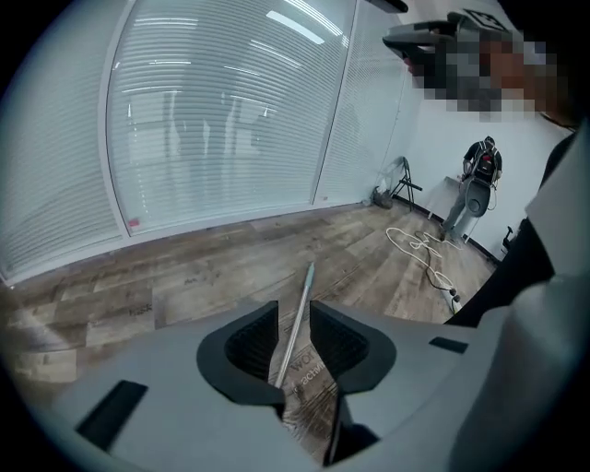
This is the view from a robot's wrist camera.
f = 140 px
**Question:** Which is farther from the spot the photo was taken from, the handle @ column 301, row 305 or the surface at column 252, row 199?
**Answer:** surface at column 252, row 199

**Question:** So is the surface at column 289, row 282 further from the camera than 40 inches, would you say?
**Answer:** No.

**Question:** Guess how far the surface at column 239, row 169 is from the lens. In inches, please. Digits only.
**Answer:** 22.2

**Question:** Work out how much farther the surface at column 404, row 185 lies from the camera than the surface at column 358, row 117 does. In inches, please. Digits only.
**Answer:** 51.6

**Question:** Judging by depth only, is the surface at column 320, row 197 nearer to the viewer than the surface at column 272, row 256?
**Answer:** No.

**Question:** How far is the handle @ column 301, row 305 away from the surface at column 239, row 169 in inches? Digits only.
**Answer:** 23.5

